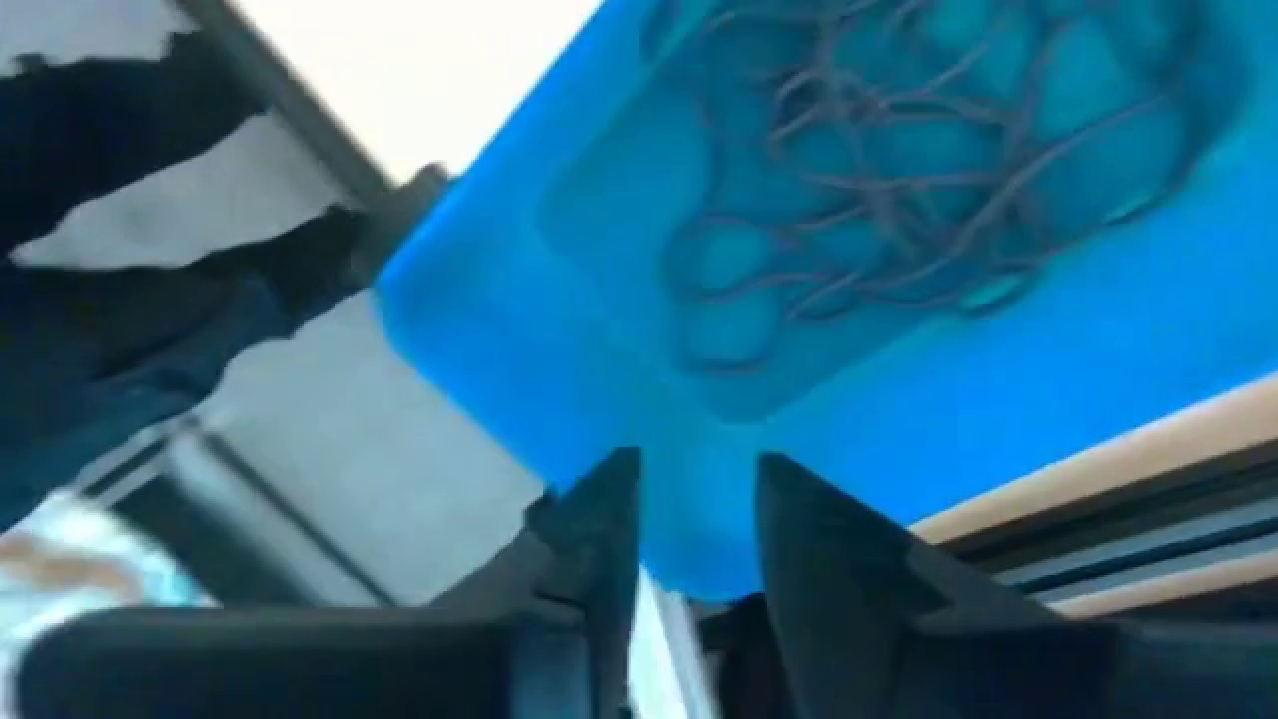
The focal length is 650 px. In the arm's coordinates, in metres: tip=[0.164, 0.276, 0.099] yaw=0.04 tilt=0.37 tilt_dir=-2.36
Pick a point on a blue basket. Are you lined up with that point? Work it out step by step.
Blue basket: pixel (925, 402)
Going straight down, the gripper lands at: (772, 237)
Offset right in the image ≈ 0.048 m
Offset up in the image ≈ -0.030 m
Image right, in the arm's axes = (cos(yaw), sin(yaw)) = (cos(0.04), sin(0.04)) = (0.999, 0.040)
Image up, in the arm's axes = (-sin(yaw), cos(yaw)) = (-0.040, 0.999)
Move = offset right * image right + offset up * image up = 0.048 * (0.999, 0.040) + (-0.030) * (-0.040, 0.999) = (0.049, -0.028) m
New position = tip + move = (0.164, 0.276) + (0.049, -0.028) = (0.213, 0.248) m
Distance to move = sqrt(0.049^2 + (-0.028)^2) = 0.056 m
Lined up (within 0.02 m)? 0.056 >= 0.02, so no
